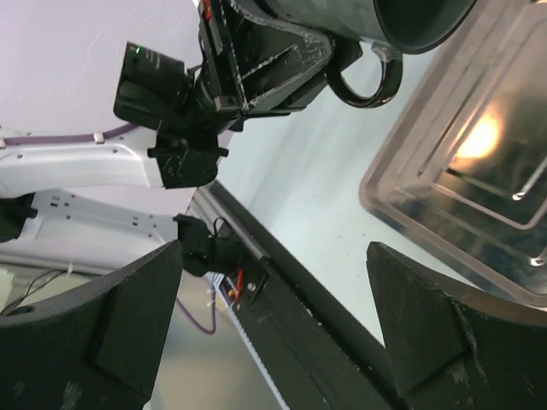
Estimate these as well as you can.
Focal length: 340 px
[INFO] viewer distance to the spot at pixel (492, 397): 7 centimeters
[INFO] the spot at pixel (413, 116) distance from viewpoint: 42 centimeters
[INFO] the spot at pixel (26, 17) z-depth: 58 centimeters
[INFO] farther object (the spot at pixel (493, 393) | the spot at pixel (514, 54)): the spot at pixel (514, 54)
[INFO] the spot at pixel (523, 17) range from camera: 35 centimeters
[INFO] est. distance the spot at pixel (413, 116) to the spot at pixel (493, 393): 40 centimeters
